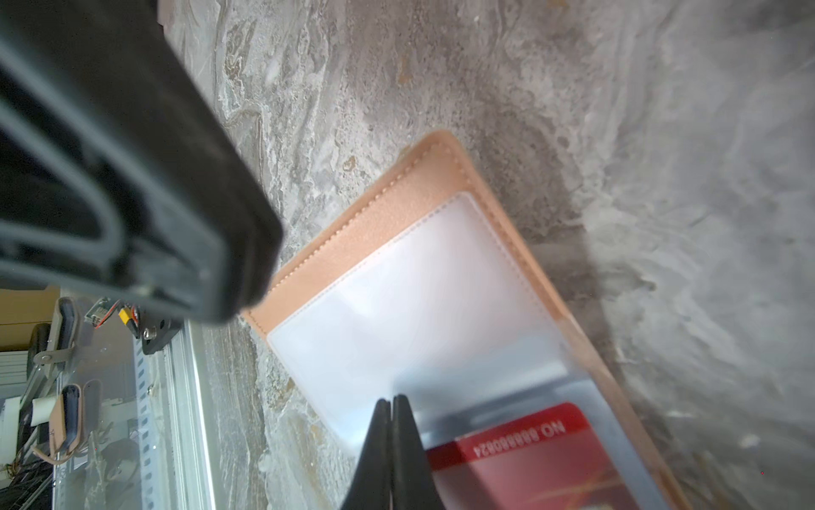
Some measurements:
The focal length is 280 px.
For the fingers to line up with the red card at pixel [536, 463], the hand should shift 4 cm right.
